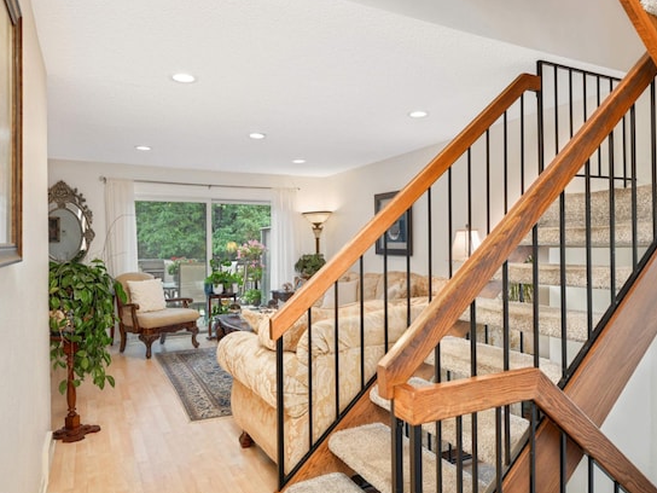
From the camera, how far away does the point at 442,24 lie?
235 centimetres

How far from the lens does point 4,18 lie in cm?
131

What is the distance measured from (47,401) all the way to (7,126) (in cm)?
214

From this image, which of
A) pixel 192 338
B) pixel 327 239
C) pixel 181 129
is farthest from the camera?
pixel 327 239

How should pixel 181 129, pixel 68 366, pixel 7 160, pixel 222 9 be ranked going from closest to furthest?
pixel 7 160 → pixel 222 9 → pixel 68 366 → pixel 181 129

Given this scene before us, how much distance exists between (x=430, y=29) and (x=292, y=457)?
219cm

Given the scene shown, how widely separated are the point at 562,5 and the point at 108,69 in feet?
8.66

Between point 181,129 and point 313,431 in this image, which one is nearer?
point 313,431

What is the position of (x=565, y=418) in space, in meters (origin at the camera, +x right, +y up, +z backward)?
(0.72, -0.53, -1.49)

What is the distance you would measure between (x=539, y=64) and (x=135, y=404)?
367 cm

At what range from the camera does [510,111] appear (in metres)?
4.17

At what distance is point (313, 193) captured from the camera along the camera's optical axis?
7.33 meters

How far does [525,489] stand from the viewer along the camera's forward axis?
5.03 feet

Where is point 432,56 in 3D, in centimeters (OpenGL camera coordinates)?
(58, 106, -274)

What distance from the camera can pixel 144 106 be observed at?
146 inches

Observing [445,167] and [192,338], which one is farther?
[192,338]

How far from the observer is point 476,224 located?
4535mm

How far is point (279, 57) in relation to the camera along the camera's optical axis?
108 inches

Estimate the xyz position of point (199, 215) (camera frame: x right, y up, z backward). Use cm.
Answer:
(-174, 42, -682)

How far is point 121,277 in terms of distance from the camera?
5.94 m

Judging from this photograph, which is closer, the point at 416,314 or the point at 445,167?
the point at 445,167

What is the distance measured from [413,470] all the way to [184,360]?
4328 millimetres

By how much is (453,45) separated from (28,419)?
2.57 metres
